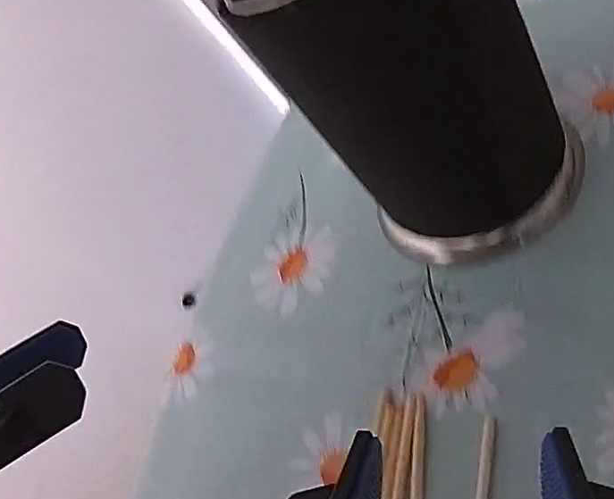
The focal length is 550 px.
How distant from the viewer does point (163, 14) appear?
151.7 centimetres

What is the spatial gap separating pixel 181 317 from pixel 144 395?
0.260 meters

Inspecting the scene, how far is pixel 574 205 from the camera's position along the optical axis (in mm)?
245

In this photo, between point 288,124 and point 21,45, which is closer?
point 288,124

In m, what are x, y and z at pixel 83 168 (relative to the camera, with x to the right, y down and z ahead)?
(-0.612, -0.225, 1.389)

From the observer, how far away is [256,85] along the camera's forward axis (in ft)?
5.989

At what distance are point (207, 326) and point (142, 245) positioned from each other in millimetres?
1251

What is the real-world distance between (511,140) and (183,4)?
1603 mm

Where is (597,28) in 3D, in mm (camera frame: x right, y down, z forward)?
(178, -152, 302)

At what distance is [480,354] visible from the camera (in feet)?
0.770

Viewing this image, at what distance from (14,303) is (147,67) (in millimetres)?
738

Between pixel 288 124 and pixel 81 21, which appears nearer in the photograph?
pixel 288 124

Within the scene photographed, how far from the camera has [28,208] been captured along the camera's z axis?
1274 millimetres

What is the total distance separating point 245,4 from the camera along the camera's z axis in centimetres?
18.4

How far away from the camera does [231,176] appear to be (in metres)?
1.780

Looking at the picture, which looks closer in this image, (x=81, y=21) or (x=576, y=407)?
(x=576, y=407)

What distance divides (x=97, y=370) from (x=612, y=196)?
4.724ft

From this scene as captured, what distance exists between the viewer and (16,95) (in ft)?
4.009

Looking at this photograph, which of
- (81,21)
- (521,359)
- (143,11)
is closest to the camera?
(521,359)

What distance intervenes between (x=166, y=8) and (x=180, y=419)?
1.499 metres

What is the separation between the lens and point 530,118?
219mm

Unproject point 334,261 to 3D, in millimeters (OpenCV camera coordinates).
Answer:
(16, 7, 320)

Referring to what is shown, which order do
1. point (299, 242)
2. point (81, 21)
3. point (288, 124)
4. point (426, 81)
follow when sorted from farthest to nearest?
point (81, 21), point (288, 124), point (299, 242), point (426, 81)
